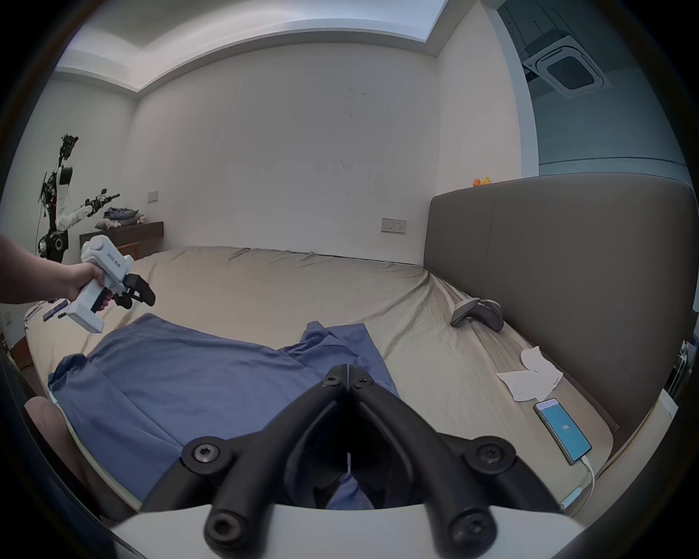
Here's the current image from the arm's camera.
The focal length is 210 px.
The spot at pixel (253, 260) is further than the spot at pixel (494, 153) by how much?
46.4 centimetres
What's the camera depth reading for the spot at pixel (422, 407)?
28.0 centimetres
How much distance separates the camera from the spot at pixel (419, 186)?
131.5 centimetres
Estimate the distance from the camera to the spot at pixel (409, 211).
136.8 centimetres
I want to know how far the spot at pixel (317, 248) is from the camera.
144.3 centimetres
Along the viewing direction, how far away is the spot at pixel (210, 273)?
82.1 centimetres
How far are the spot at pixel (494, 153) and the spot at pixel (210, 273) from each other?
141.2 centimetres
